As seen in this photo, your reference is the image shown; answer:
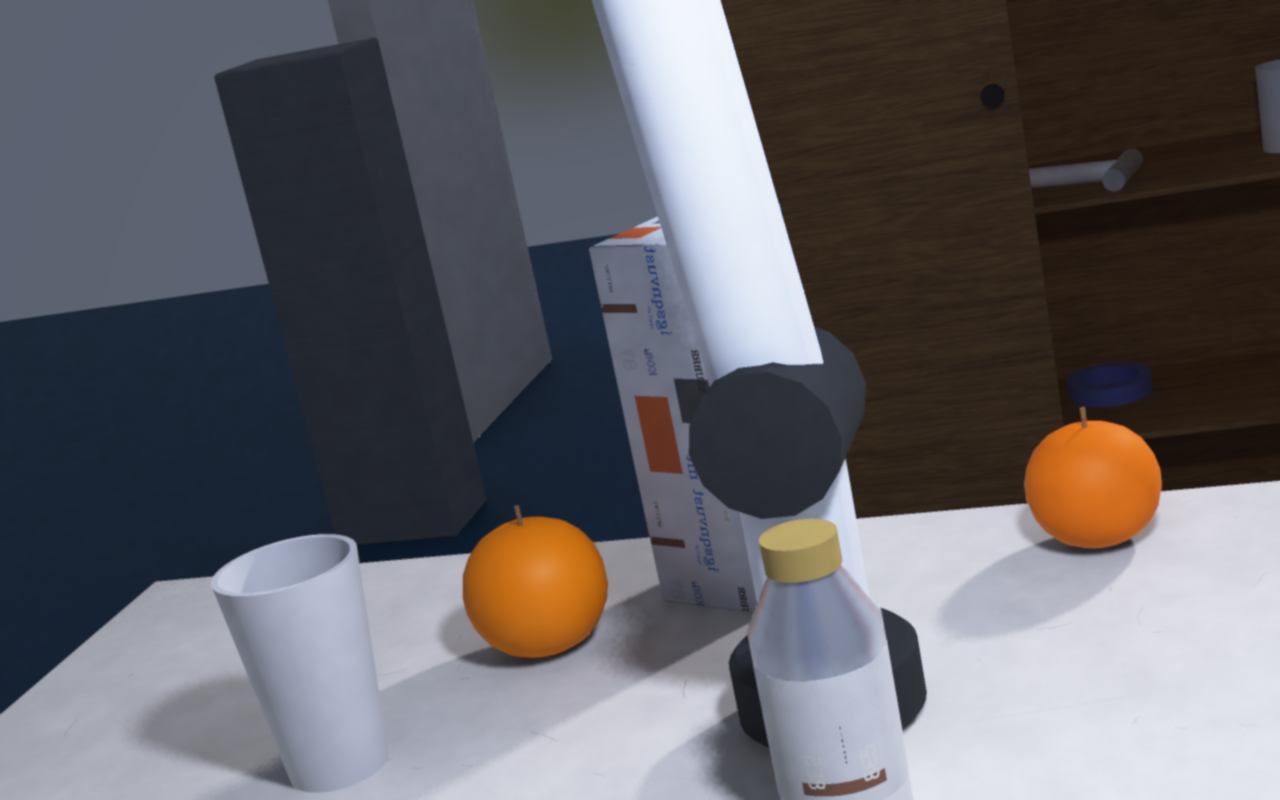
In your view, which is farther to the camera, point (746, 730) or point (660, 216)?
point (746, 730)

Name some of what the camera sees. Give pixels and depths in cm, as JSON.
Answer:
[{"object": "bottle", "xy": [824, 673], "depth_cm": 66.9}]

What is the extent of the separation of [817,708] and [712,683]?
0.18 metres

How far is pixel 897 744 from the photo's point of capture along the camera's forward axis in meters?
0.69

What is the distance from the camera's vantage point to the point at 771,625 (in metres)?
0.68

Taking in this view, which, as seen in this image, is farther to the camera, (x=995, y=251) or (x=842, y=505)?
(x=995, y=251)

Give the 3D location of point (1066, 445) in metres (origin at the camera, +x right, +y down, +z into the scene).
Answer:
(0.210, 0.022, 0.887)

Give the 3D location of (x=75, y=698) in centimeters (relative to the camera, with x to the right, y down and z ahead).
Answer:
(-30.8, 16.3, 98.2)

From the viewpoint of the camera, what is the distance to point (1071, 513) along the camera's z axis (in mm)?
879

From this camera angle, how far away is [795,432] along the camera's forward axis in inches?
28.30

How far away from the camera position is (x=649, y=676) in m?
0.87

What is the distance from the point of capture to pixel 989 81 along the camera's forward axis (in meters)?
2.10

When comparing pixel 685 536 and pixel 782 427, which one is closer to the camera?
pixel 782 427

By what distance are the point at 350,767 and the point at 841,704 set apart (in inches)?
10.12

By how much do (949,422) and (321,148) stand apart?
1.33 meters

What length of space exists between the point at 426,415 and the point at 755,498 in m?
2.50

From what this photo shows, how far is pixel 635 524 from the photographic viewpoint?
10.316 ft

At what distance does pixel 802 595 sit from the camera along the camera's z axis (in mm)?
671
